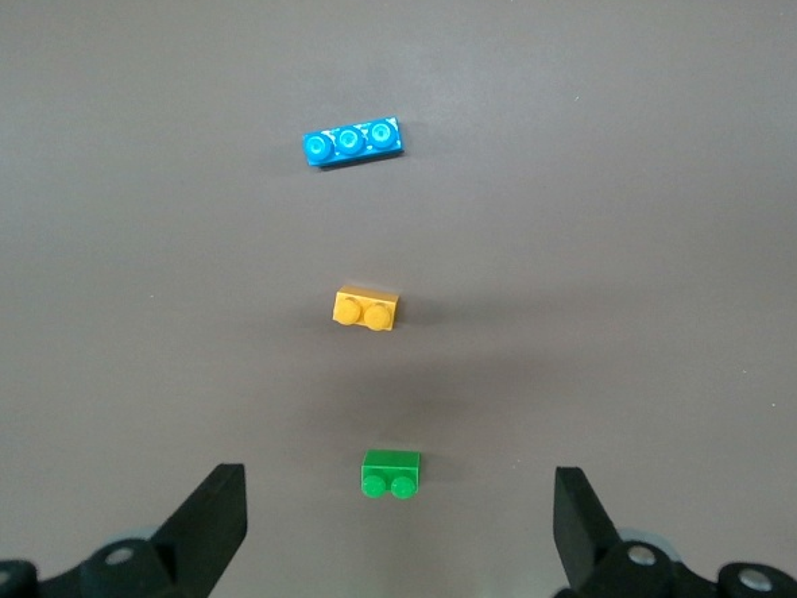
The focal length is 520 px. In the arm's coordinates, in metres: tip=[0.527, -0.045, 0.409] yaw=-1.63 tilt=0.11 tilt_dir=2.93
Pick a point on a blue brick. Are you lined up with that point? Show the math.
Blue brick: pixel (370, 139)
Going straight down, the gripper lands at: (433, 260)
Offset right in the picture ≈ -0.058 m
Offset up in the picture ≈ 0.127 m
Picture right, in the arm's axes = (cos(yaw), sin(yaw)) = (cos(-1.63), sin(-1.63)) = (-0.059, -0.998)
Picture up, in the arm's axes = (-sin(yaw), cos(yaw)) = (0.998, -0.059)
Move = offset right × picture right + offset up × picture up = -0.058 × (-0.059, -0.998) + 0.127 × (0.998, -0.059) = (0.130, 0.050) m
Goal = tip + move = (0.527, -0.045) + (0.130, 0.050) = (0.657, 0.005) m
Distance to move = √(0.130² + 0.050²) = 0.139 m
Lined up (within 0.02 m)? 0.139 ≥ 0.02, so no
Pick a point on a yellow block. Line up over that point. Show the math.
Yellow block: pixel (360, 307)
Going straight down, the gripper lands at: (433, 260)
Offset right in the picture ≈ -0.075 m
Offset up in the picture ≈ -0.041 m
Picture right, in the arm's axes = (cos(yaw), sin(yaw)) = (cos(-1.63), sin(-1.63)) = (-0.059, -0.998)
Picture up, in the arm's axes = (-sin(yaw), cos(yaw)) = (0.998, -0.059)
Move = offset right × picture right + offset up × picture up = -0.075 × (-0.059, -0.998) + (-0.041) × (0.998, -0.059) = (-0.036, 0.077) m
Goal = tip + move = (0.527, -0.045) + (-0.036, 0.077) = (0.491, 0.032) m
Distance to move = √((-0.036)² + 0.077²) = 0.085 m
Already lined up (within 0.02 m)? 0.085 ≥ 0.02, so no
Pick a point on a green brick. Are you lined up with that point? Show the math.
Green brick: pixel (391, 470)
Going straight down, the gripper lands at: (433, 260)
Offset right in the picture ≈ -0.049 m
Offset up in the picture ≈ -0.229 m
Picture right, in the arm's axes = (cos(yaw), sin(yaw)) = (cos(-1.63), sin(-1.63)) = (-0.059, -0.998)
Picture up, in the arm's axes = (-sin(yaw), cos(yaw)) = (0.998, -0.059)
Move = offset right × picture right + offset up × picture up = -0.049 × (-0.059, -0.998) + (-0.229) × (0.998, -0.059) = (-0.226, 0.062) m
Goal = tip + move = (0.527, -0.045) + (-0.226, 0.062) = (0.301, 0.017) m
Distance to move = √((-0.226)² + 0.062²) = 0.234 m
Lined up (within 0.02 m)? 0.234 ≥ 0.02, so no
